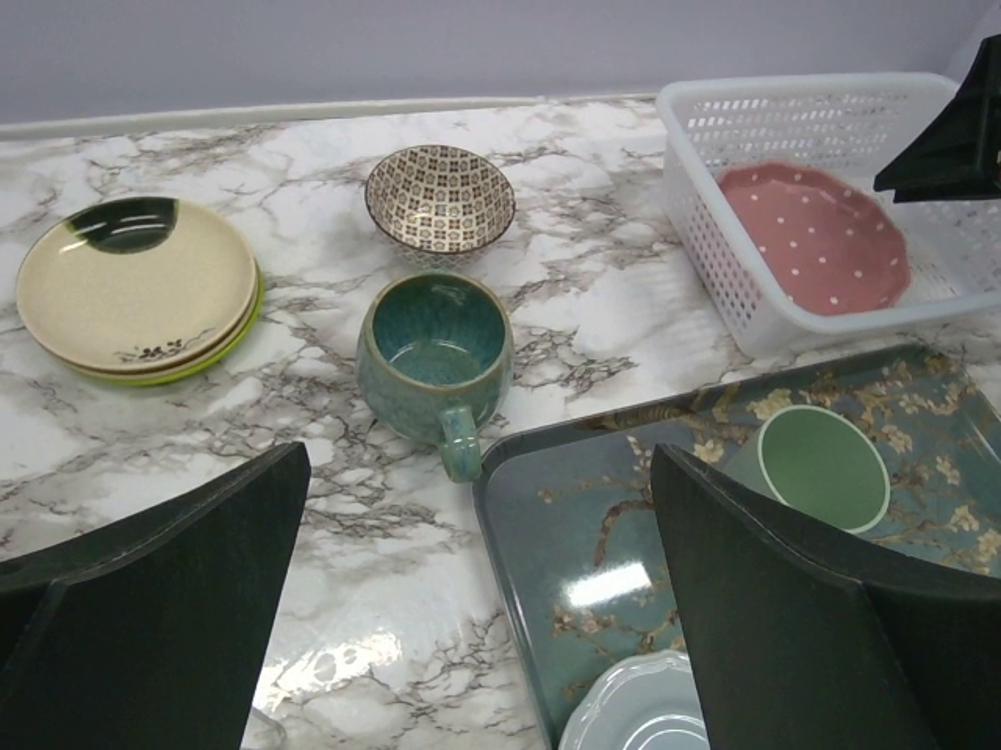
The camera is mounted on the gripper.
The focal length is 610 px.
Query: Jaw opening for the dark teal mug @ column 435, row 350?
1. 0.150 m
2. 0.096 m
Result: 2
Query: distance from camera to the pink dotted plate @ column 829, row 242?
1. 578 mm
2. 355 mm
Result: 1
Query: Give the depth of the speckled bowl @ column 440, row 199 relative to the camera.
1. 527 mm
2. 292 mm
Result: 1
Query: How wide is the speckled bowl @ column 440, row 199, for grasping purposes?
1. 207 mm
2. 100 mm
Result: 2
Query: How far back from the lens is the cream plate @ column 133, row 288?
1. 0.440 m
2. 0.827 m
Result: 1
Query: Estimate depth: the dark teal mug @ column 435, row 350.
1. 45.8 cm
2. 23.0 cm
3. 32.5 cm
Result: 1
